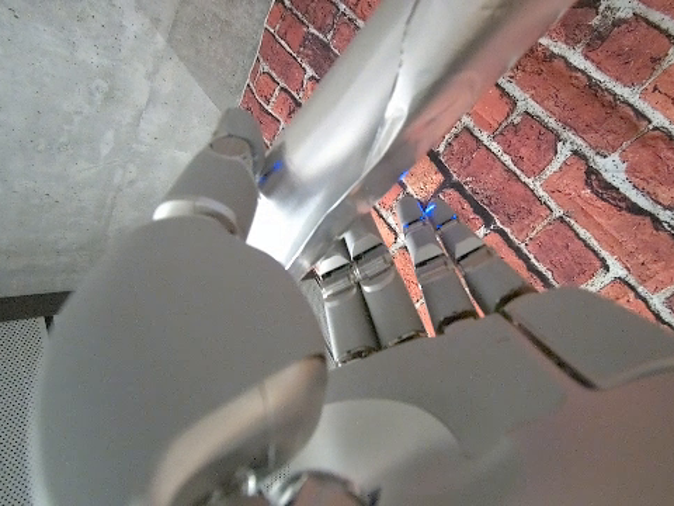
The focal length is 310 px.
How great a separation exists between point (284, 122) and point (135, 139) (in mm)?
419

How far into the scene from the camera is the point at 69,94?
2.478 ft

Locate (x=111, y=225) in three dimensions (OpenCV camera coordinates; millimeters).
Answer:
(-709, -78, 1059)

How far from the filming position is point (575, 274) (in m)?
0.395

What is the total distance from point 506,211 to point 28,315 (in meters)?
1.374

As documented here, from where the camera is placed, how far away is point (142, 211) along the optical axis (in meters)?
1.077

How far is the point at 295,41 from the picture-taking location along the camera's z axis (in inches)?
30.08

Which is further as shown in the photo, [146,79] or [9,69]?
[146,79]

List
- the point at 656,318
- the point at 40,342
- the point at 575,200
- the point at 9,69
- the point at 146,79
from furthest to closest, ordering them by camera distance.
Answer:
the point at 40,342
the point at 146,79
the point at 9,69
the point at 575,200
the point at 656,318

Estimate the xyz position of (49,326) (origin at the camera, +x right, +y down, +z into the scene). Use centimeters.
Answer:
(-89.8, 21.5, 106.0)

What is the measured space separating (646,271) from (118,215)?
1.269m

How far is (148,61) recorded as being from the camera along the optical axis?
2.551 feet

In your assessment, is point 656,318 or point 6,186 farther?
point 6,186

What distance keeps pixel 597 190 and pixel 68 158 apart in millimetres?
1120

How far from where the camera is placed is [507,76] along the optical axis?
0.460 m

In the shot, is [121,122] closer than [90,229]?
Yes

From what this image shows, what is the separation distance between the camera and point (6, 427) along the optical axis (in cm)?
86.7

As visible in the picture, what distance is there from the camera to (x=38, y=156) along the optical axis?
0.815 meters

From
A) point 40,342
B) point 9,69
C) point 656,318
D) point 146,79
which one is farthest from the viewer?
point 40,342

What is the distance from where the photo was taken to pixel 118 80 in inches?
30.69

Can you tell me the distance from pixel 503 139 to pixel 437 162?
0.107m

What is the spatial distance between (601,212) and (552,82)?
183 mm

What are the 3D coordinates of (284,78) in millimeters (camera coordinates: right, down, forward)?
(-126, -395, 795)
